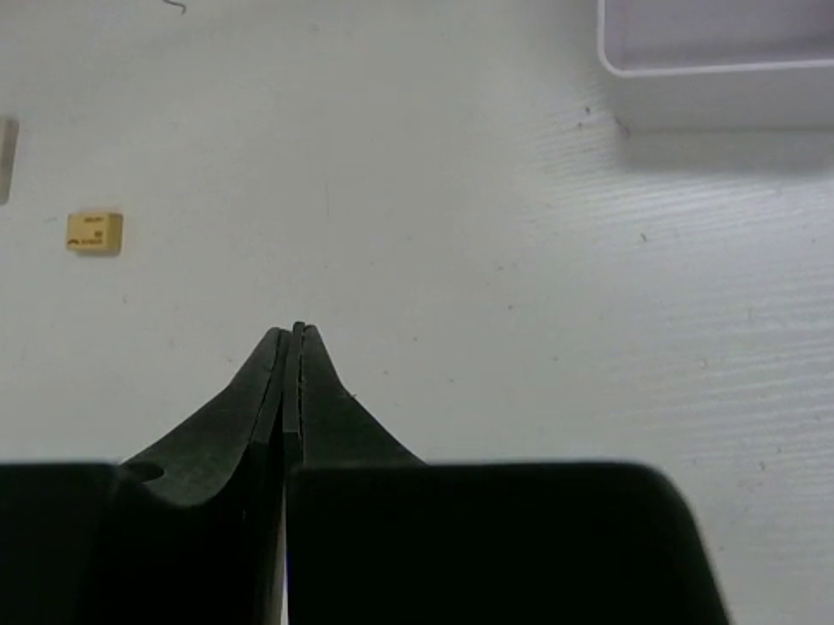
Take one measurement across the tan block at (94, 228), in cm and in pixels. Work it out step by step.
True span ≈ 2.5 cm
Edges: (94, 212), (94, 255)
Apparent span = 255 - 212 = 43 px
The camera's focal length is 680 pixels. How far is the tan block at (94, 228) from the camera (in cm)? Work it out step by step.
Distance from the camera = focal length · true span / apparent span = 680 · 2.5 / 43 = 39.5 cm
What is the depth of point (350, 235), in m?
0.33
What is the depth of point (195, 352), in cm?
36.6
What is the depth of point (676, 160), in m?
0.27
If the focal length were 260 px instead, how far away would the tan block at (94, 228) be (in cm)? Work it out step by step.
Distance from the camera = focal length · true span / apparent span = 260 · 2.5 / 43 = 15.1 cm
